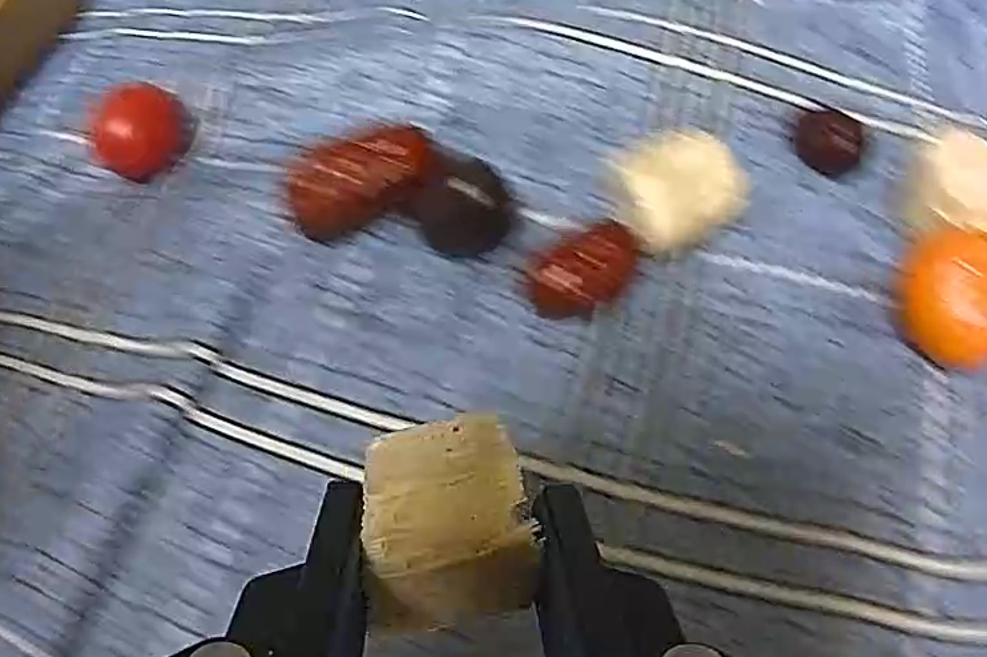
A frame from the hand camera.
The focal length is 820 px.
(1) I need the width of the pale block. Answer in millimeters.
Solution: Approx. 22 mm
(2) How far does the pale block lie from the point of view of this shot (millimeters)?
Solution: Approx. 103 mm
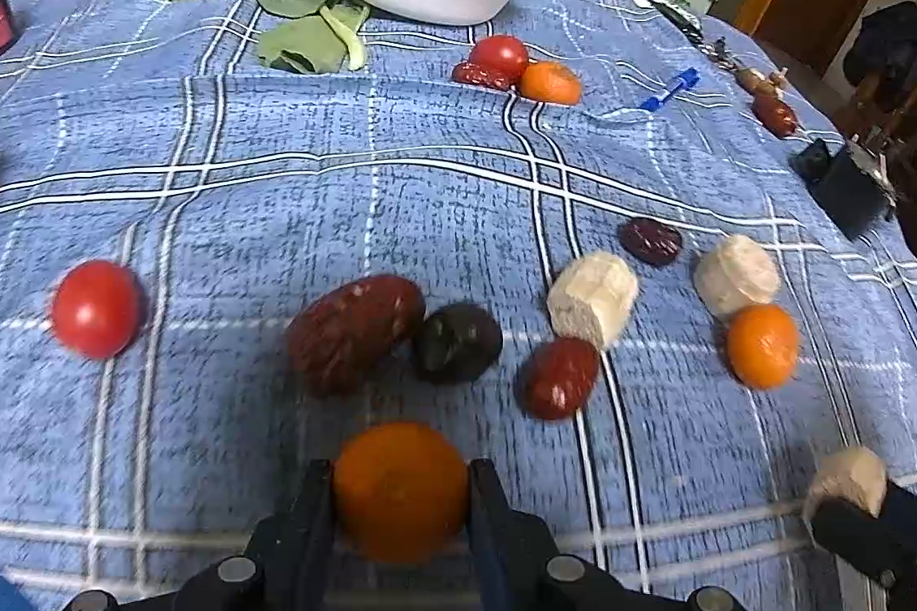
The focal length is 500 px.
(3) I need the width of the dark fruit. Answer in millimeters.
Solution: Approx. 27 mm
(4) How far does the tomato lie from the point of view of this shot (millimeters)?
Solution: Approx. 127 mm
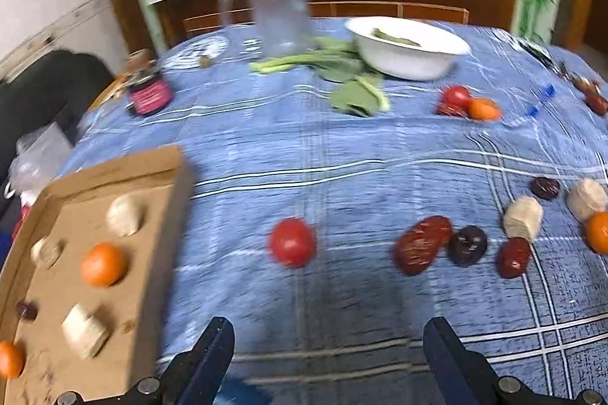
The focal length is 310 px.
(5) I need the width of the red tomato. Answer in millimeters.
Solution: Approx. 31 mm
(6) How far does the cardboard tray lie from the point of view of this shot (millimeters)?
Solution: Approx. 191 mm
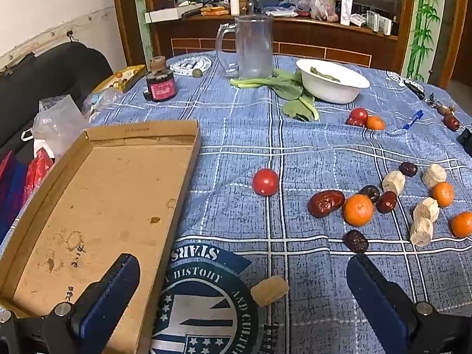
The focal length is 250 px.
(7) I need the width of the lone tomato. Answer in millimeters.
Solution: Approx. 31 mm
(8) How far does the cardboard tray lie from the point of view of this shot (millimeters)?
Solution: Approx. 272 mm
